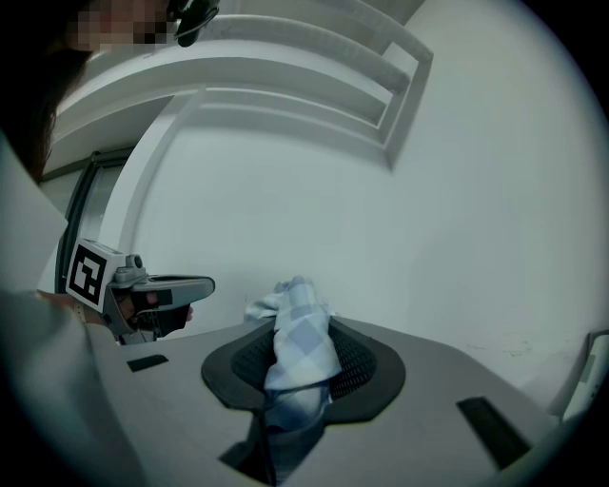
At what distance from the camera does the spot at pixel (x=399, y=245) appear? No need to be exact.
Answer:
51 centimeters from the camera.
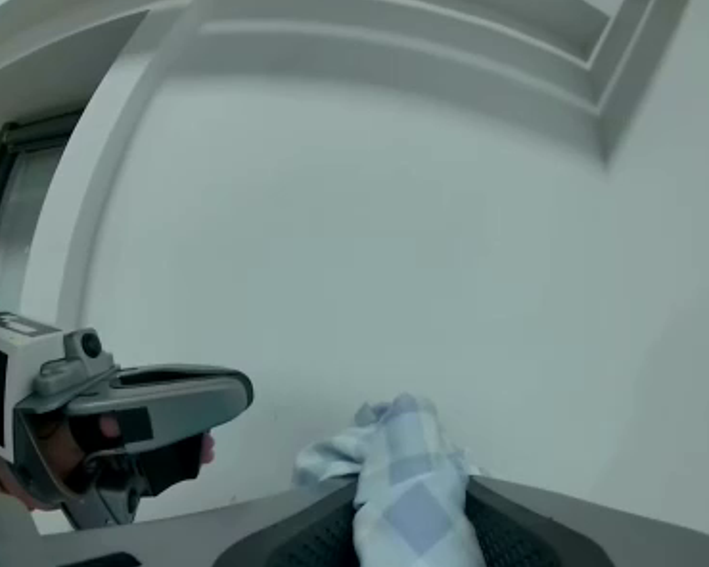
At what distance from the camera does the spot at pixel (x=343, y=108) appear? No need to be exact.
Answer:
48 centimeters from the camera.
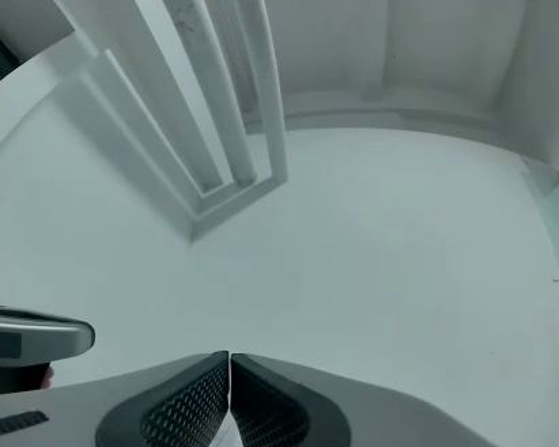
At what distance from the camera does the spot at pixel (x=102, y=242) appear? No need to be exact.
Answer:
50 centimeters from the camera.
